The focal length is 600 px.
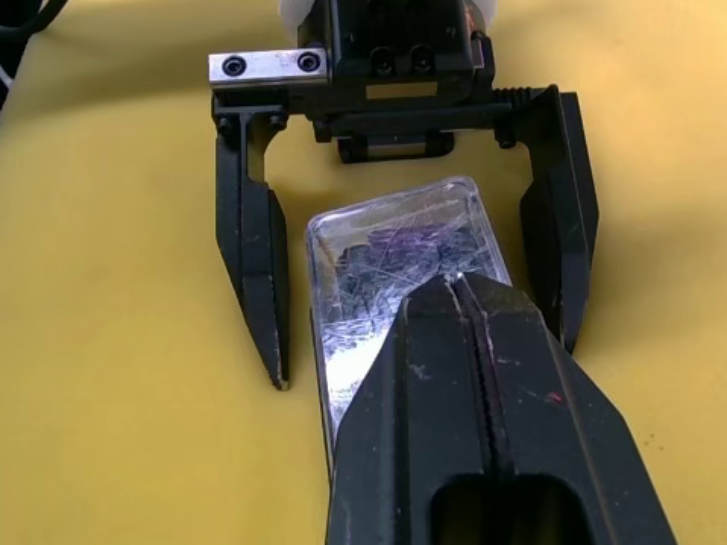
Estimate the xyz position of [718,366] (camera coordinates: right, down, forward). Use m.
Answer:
(0.080, 0.021, 0.130)

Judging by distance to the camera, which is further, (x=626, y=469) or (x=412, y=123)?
(x=412, y=123)

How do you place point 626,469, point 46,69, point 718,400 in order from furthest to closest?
1. point 46,69
2. point 718,400
3. point 626,469

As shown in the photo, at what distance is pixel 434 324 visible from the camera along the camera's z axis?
7.6 centimetres

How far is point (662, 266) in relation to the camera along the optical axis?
144 mm

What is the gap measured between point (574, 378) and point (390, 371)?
0.02m

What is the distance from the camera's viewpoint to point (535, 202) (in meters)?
0.15

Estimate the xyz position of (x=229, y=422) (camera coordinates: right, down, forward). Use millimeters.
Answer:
(-29, 33, 134)

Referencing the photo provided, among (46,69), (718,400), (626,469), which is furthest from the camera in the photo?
(46,69)

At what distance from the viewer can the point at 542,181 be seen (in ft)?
0.47

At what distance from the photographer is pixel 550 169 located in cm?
14.2

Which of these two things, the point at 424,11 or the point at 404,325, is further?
the point at 424,11

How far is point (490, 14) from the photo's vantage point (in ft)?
0.51

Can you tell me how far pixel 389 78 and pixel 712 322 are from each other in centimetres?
9.5

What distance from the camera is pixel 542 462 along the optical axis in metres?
0.06

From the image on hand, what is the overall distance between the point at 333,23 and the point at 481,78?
0.04 metres

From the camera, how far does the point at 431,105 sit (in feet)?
0.48

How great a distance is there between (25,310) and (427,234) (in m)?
0.11

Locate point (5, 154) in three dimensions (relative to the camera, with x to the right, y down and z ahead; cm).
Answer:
(-11.4, -3.8, 19.4)

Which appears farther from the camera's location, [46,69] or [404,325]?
[46,69]

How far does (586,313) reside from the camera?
0.14 metres

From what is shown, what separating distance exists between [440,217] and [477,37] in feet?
0.15
